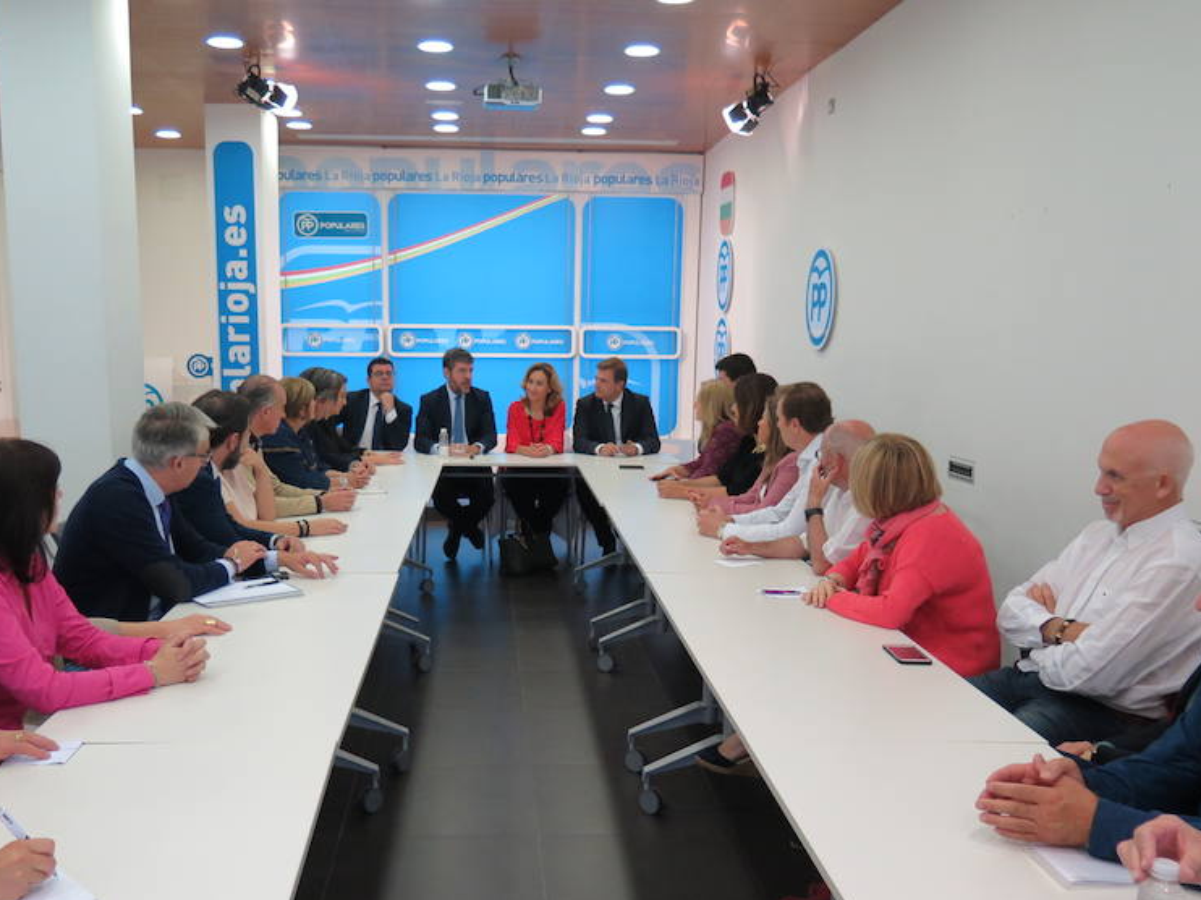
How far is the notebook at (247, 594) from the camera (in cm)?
379.5
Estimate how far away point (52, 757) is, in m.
2.411
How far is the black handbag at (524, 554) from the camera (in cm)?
764.8
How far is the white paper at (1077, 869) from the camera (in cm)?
195.6
